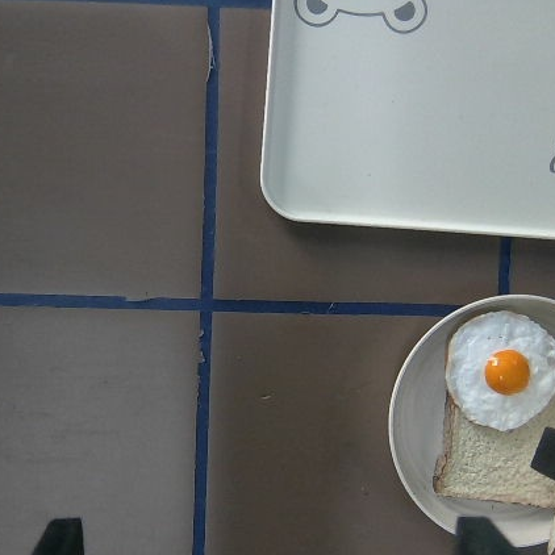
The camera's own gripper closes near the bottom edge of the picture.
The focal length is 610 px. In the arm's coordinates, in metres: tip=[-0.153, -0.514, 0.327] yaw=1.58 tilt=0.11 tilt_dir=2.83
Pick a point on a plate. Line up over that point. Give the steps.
Plate: pixel (416, 412)
Where the gripper would land: (221, 383)
Offset right in the picture ≈ 0.155 m
Offset up in the picture ≈ -0.025 m
Picture right, in the arm's axes = (cos(yaw), sin(yaw)) = (cos(1.58), sin(1.58)) = (-0.009, 1.000)
Picture up, in the arm's axes = (-sin(yaw), cos(yaw)) = (-1.000, -0.009)
Move = offset right × picture right + offset up × picture up = 0.155 × (-0.009, 1.000) + (-0.025) × (-1.000, -0.009) = (0.024, 0.155) m
Target = tip + move = (-0.153, -0.514) + (0.024, 0.155) = (-0.129, -0.359) m
Length of the move = √(0.024² + 0.155²) = 0.157 m
Lined up before moving (within 0.02 m)? 0.157 ≥ 0.02, so no
